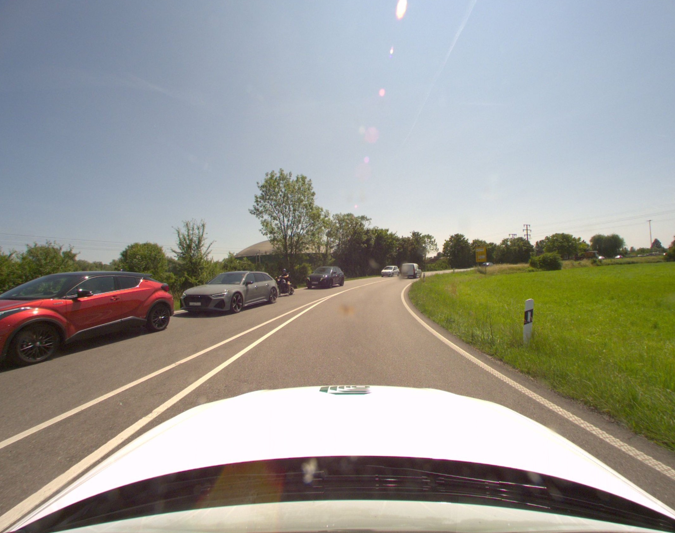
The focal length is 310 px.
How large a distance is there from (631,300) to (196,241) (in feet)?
73.7

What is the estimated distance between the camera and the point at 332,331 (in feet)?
24.2

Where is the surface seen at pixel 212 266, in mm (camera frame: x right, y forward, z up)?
(-7493, 18660, -20)

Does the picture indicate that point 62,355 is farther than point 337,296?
No

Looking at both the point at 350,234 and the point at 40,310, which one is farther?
the point at 350,234

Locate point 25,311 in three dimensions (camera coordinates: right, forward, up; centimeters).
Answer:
(-517, 516, -74)

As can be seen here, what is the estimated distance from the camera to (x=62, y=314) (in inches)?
222

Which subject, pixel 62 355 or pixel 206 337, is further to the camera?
pixel 206 337

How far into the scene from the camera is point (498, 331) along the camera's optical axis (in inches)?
251

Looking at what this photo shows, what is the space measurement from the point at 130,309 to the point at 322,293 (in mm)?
11819

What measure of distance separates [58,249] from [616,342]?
76.5 feet

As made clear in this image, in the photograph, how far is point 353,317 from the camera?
9427 mm

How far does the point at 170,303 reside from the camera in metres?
8.20

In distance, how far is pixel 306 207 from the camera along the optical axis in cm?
2730

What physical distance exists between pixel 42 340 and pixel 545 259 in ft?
288

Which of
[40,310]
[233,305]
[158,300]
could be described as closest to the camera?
[40,310]

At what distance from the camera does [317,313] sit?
1049cm

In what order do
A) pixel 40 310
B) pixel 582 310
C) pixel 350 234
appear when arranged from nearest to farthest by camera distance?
pixel 40 310
pixel 582 310
pixel 350 234

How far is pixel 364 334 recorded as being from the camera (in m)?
7.06

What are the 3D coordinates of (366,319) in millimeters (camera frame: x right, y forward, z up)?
(836, 8895, -1509)

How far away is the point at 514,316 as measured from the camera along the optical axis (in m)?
10.3

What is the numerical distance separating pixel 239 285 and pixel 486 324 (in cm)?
828

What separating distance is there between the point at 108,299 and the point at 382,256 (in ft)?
149
